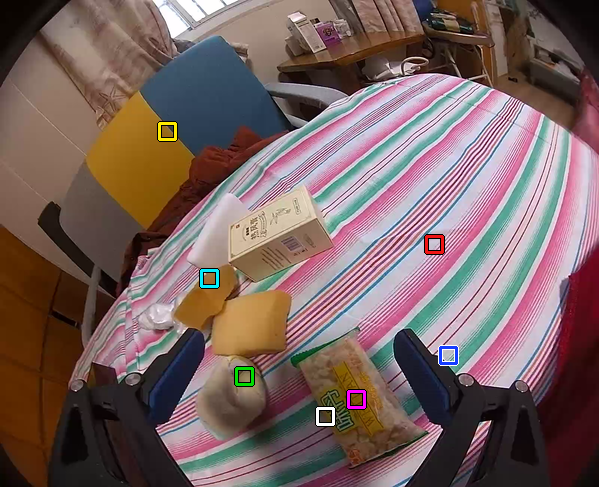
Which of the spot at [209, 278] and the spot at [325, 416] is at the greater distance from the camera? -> spot at [209, 278]
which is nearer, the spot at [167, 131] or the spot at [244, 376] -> spot at [244, 376]
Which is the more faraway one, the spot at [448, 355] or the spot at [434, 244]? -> spot at [434, 244]
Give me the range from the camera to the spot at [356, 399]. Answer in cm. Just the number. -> 13.3
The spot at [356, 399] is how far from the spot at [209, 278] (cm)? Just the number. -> 16.7
